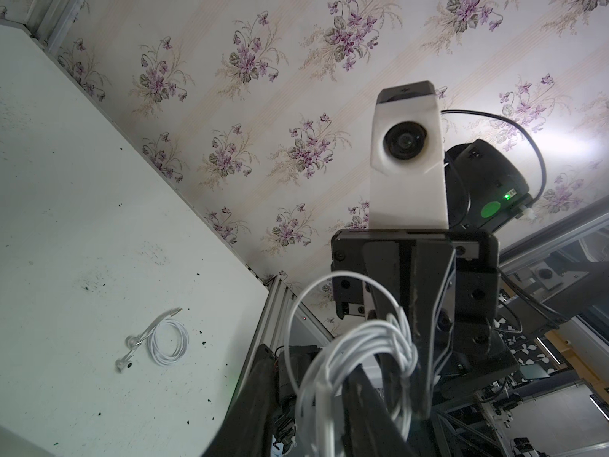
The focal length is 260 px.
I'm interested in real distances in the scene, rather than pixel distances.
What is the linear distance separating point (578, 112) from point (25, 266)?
964 mm

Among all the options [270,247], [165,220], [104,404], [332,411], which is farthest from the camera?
[270,247]

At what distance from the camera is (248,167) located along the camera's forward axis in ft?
2.113

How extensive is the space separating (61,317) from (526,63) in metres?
0.863

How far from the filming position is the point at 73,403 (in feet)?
0.955

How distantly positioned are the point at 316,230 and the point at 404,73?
0.391m

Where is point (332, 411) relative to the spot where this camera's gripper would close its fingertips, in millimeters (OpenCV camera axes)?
(7, 7, -10)

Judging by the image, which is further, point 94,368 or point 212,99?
point 212,99

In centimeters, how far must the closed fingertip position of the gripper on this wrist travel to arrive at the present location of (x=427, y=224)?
10.2

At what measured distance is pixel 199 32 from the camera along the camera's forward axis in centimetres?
53.9

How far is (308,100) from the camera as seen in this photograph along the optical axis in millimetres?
570

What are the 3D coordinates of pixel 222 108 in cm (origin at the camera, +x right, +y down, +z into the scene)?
(-18.9, -26.0, 59.5)

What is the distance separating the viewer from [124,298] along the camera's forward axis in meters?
0.390

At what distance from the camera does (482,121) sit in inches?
21.44

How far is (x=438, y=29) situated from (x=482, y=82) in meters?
0.137

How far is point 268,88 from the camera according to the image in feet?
1.865

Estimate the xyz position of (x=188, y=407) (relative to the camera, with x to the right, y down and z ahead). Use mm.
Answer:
(-170, 246, 383)

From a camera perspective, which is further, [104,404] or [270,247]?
[270,247]

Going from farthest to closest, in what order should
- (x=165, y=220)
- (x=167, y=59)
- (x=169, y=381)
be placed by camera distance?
1. (x=167, y=59)
2. (x=165, y=220)
3. (x=169, y=381)

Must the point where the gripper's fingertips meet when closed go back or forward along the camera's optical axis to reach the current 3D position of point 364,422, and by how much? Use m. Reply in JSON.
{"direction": "back", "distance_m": 0.030}

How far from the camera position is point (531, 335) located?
1.608 ft

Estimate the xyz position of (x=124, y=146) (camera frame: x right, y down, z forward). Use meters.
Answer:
(-0.378, -0.162, 0.544)

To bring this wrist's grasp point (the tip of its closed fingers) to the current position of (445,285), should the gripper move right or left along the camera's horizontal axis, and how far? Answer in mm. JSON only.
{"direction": "right", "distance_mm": 66}

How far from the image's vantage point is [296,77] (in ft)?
1.819

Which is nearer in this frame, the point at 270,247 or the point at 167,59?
the point at 167,59

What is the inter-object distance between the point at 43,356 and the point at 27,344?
2.0cm

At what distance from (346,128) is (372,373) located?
0.550 metres
